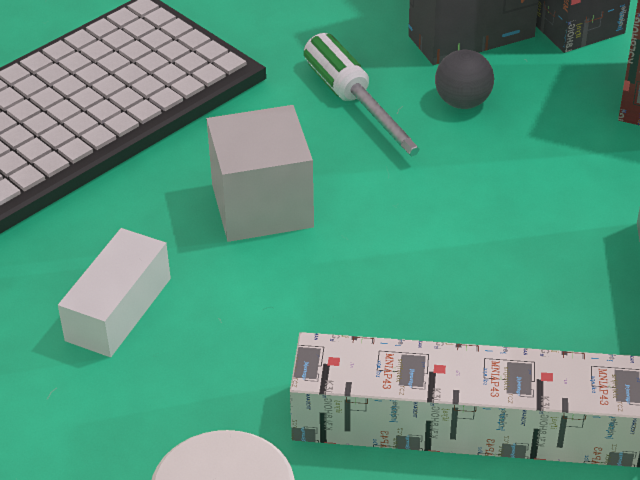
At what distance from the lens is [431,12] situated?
100.3 cm

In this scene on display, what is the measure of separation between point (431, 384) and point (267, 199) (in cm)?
18.3

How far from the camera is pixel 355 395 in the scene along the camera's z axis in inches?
29.74

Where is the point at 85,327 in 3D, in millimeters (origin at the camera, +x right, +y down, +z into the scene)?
(-133, 49, 824)

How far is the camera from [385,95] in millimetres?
1004

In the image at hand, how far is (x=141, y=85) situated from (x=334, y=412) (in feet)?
1.06

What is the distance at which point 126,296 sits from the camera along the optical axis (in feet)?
2.72

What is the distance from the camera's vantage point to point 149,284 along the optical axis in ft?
2.80

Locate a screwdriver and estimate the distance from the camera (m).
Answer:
[350, 82], 0.983 m

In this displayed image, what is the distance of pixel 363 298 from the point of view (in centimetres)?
86.4

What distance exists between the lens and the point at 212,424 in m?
0.80

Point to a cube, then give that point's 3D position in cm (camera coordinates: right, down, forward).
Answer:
(261, 172), at (-3.5, -4.0, 86.8)

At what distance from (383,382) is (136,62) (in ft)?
1.16

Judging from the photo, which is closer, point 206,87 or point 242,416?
point 242,416

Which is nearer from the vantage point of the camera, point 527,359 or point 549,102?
point 527,359

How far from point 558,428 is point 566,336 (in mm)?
96

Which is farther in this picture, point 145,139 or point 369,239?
point 145,139

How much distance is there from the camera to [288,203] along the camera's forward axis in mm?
890

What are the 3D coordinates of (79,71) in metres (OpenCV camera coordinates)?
(-0.165, -0.116, 1.001)
